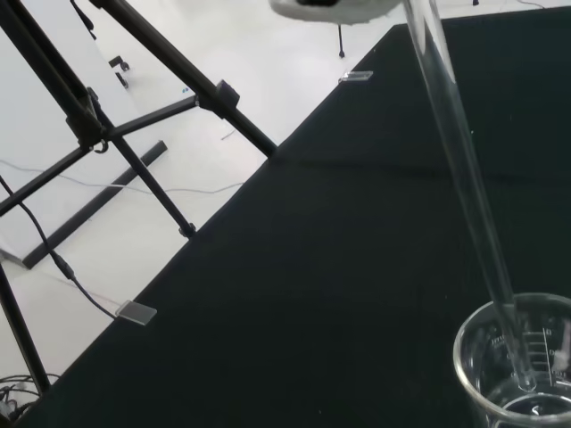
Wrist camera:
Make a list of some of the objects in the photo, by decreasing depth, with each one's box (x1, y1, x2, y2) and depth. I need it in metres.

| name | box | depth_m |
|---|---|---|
| black metal tripod | [0, 0, 277, 394] | 0.690 |
| glass beaker | [453, 293, 571, 428] | 0.276 |

